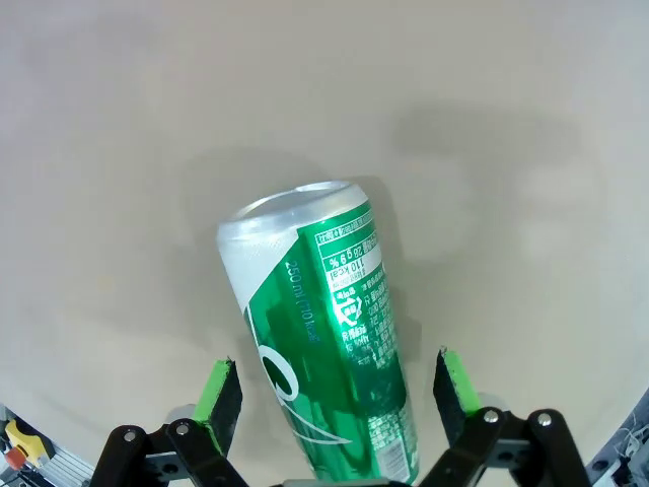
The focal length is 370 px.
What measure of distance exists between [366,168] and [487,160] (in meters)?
0.046

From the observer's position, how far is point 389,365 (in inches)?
4.67

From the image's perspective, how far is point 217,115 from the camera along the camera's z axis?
13.7 cm

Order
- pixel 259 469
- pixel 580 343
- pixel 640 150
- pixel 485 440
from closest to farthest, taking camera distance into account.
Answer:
pixel 485 440 → pixel 640 150 → pixel 580 343 → pixel 259 469

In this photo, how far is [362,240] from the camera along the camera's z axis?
10.8cm

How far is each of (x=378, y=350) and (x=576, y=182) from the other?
0.103 meters

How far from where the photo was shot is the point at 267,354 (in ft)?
0.382

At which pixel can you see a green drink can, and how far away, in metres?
[325, 345], 0.109 metres

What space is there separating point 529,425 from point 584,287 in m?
0.082

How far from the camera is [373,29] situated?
0.119 meters

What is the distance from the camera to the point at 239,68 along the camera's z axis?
5.12 inches

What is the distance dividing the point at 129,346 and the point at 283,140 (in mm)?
141

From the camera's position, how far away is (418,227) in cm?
14.0

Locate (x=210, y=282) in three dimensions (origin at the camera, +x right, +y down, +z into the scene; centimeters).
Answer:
(-5.3, 1.4, 16.1)

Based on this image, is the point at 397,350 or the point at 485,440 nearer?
the point at 485,440

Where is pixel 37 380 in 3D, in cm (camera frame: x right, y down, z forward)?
(-23.0, 10.2, 21.4)

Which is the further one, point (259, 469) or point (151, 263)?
point (259, 469)

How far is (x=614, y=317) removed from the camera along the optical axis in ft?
0.453
